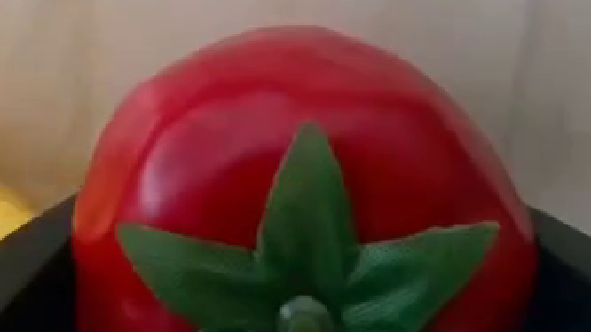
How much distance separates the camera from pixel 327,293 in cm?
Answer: It's 7.0 centimetres away.
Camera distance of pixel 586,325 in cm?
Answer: Its depth is about 7.5 centimetres.
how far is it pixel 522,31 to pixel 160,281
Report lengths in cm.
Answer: It's about 9.1 centimetres.
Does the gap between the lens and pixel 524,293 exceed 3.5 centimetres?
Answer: Yes
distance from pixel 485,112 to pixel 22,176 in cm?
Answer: Around 10.7 centimetres.
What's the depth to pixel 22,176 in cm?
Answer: Its depth is about 13.3 centimetres.
